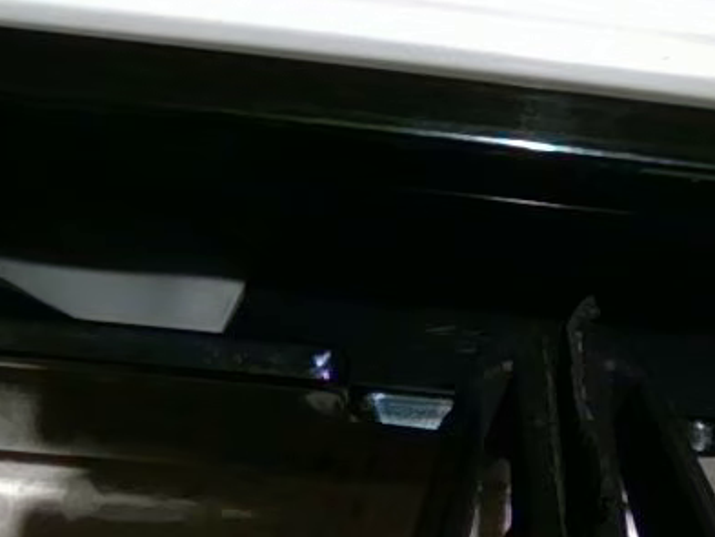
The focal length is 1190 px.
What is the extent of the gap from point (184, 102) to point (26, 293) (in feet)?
0.19

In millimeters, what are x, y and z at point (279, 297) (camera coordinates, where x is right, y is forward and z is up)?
(-10, 157, -4)

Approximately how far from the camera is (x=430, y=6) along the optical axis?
0.12 meters

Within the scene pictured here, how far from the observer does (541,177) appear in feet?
0.38

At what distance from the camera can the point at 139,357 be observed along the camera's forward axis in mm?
113

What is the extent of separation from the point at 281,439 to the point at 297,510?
30mm

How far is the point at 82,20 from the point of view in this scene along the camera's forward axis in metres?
0.12

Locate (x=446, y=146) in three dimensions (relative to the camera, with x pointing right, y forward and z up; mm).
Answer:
(8, 112, 11)

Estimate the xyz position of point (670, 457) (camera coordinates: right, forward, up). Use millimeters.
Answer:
(29, 106, -17)

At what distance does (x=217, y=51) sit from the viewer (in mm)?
115

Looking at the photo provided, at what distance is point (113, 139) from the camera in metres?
0.12

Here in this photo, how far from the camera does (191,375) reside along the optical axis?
11.5cm

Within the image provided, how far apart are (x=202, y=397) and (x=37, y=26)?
3.8 cm

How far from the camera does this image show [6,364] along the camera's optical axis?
0.11 metres

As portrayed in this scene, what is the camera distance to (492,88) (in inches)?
4.48
